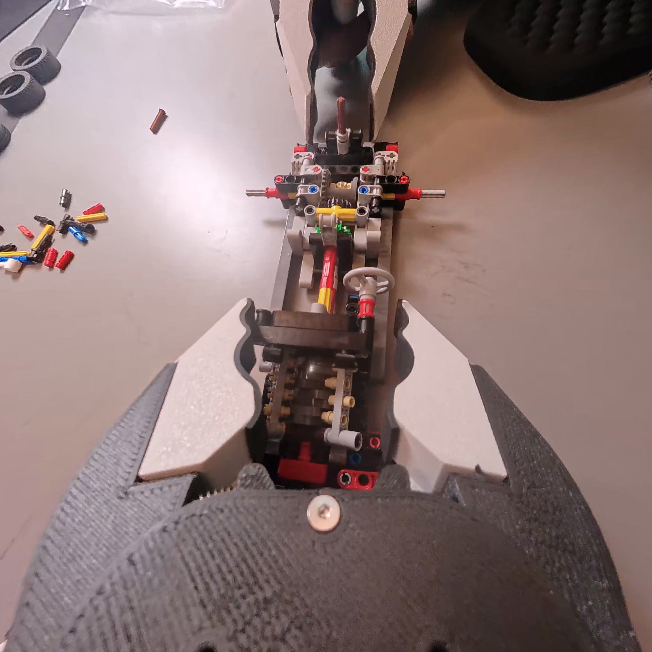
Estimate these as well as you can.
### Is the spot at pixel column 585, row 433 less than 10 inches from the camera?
Yep.

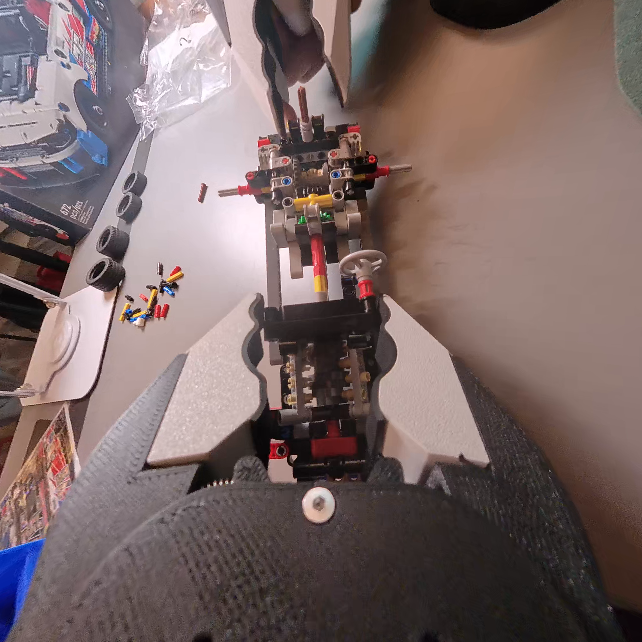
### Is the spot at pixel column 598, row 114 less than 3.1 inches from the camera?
Nope.

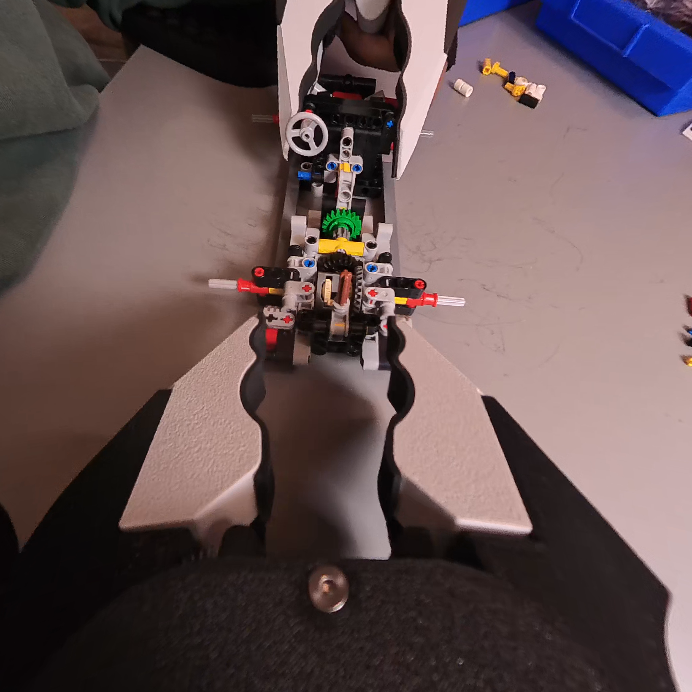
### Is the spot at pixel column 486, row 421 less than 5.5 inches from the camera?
Yep.

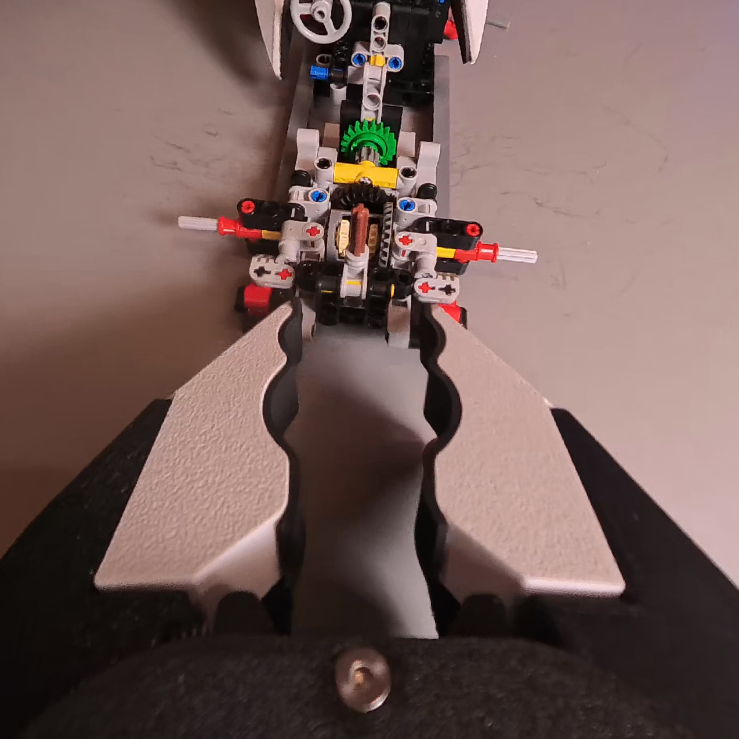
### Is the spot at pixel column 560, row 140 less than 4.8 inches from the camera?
Nope.

